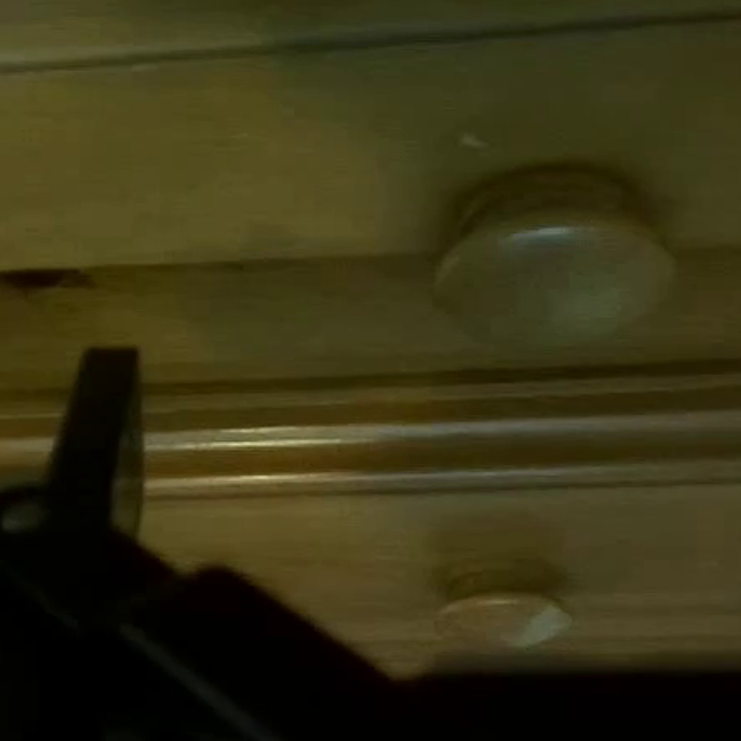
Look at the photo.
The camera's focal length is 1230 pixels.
Q1. What's the minimum gripper opening that fits around the round wooden knob at (x=557, y=262) in meters?
A1. 0.040m.

